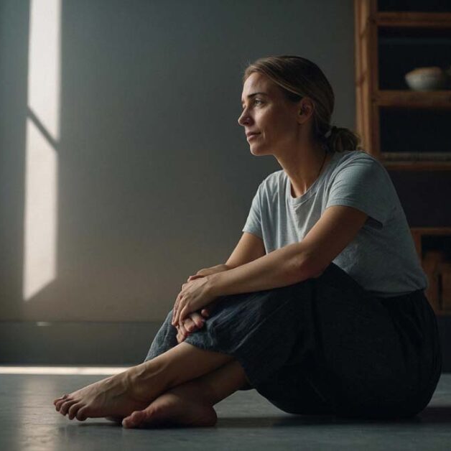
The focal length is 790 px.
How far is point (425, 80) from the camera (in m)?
3.82
